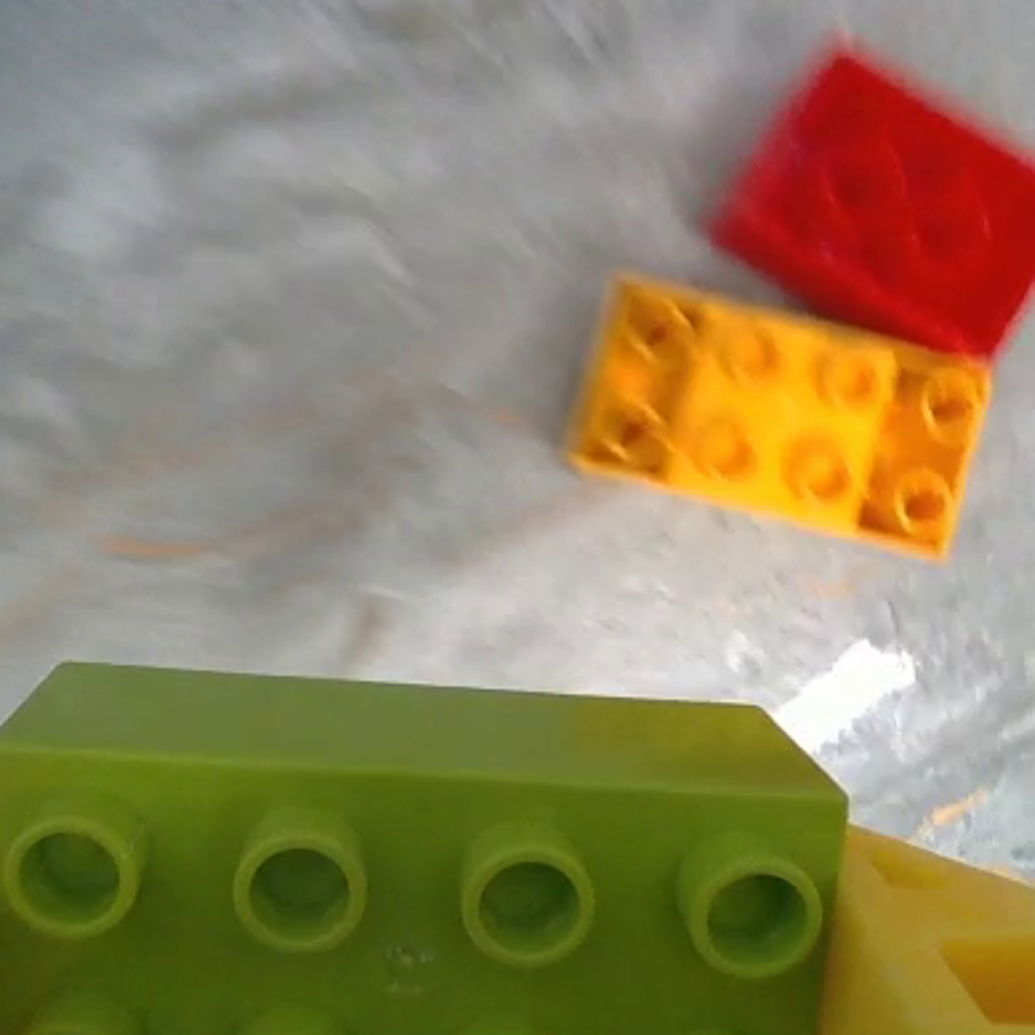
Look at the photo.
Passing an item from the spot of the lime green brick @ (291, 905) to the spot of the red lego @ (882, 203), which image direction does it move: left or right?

right

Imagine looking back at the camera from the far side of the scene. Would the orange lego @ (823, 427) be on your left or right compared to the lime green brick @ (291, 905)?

left

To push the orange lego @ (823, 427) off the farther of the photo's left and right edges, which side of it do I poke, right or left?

right

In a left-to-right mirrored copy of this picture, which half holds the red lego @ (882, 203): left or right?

left

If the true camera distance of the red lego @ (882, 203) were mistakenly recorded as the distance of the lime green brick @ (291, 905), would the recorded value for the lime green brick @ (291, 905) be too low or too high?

too high

